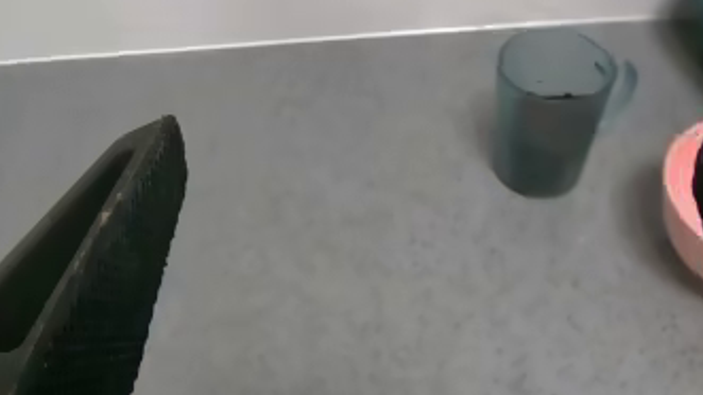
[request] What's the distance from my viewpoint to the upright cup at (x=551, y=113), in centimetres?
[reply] 47.7 cm, roughly.
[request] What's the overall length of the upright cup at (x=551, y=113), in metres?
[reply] around 0.127 m
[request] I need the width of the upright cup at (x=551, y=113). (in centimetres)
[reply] Around 8.1 cm across.
